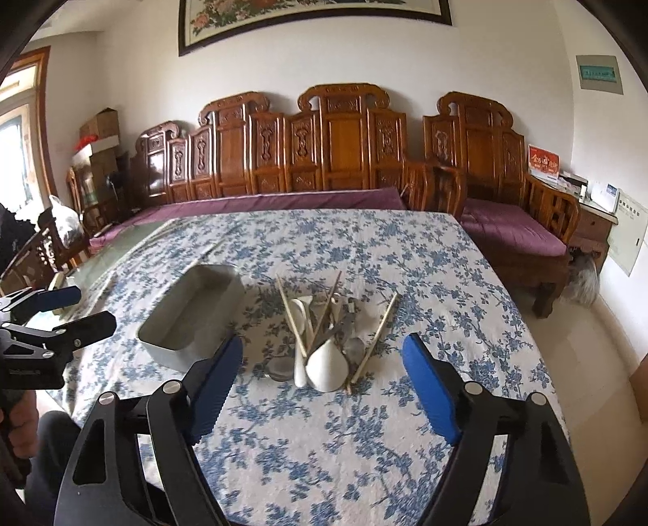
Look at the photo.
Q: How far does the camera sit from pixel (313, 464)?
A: 209 mm
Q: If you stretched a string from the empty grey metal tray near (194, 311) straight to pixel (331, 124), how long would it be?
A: 1263 mm
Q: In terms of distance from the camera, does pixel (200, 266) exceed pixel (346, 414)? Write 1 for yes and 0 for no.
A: 1
